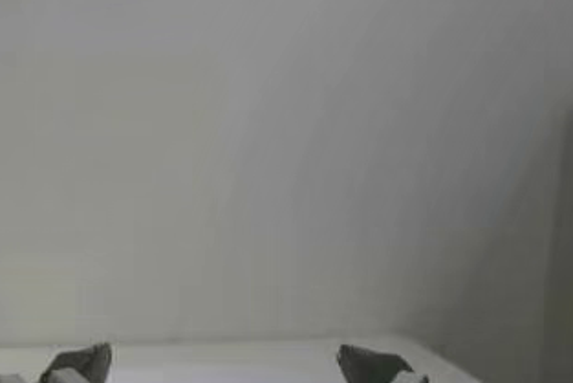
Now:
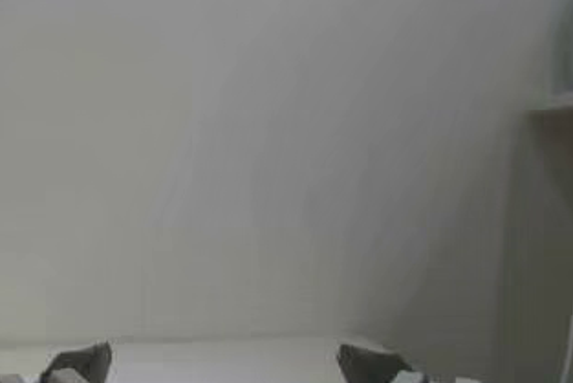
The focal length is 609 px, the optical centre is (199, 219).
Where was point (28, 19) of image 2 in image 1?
[75, 25]
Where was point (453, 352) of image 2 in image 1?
[502, 354]
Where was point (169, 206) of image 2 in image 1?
[214, 208]
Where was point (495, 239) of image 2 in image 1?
[545, 239]
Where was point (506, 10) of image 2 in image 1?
[557, 5]
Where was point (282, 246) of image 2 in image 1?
[328, 247]
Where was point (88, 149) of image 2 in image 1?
[135, 152]
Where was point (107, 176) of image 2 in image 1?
[153, 179]
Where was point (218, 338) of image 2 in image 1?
[264, 339]
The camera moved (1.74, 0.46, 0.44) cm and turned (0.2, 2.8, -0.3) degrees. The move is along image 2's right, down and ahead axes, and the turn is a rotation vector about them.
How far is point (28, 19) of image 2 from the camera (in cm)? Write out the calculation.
Match in image 1: (75, 25)
Lens distortion: small
With the camera's turn undone = (75, 25) rotated by (-0.2, -2.8, 0.3) degrees = (45, 24)
Shift in x = 45 - 28 = 17 px
Pixels from centre = 45 - 199 = -154 px
Depth = (focal length * move right - pixels from centre * move ahead) / shift = (609 * 1.74 - (-154) * 0.44) / 17 = (1059.66 - (-67.76)) / 17 = 1127.42 / 17 = 66.3 cm
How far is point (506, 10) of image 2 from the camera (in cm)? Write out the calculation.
Match in image 1: (557, 5)
Lens distortion: small
With the camera's turn undone = (557, 5) rotated by (-0.2, -2.8, 0.3) degrees = (519, 15)
Shift in x = 519 - 506 = 13 px
Pixels from centre = 519 - 199 = 320 px
Depth = (focal length * move right - pixels from centre * move ahead) / shift = (609 * 1.74 - 320 * 0.44) / 13 = (1059.66 - 140.8) / 13 = 918.86 / 13 = 70.7 cm
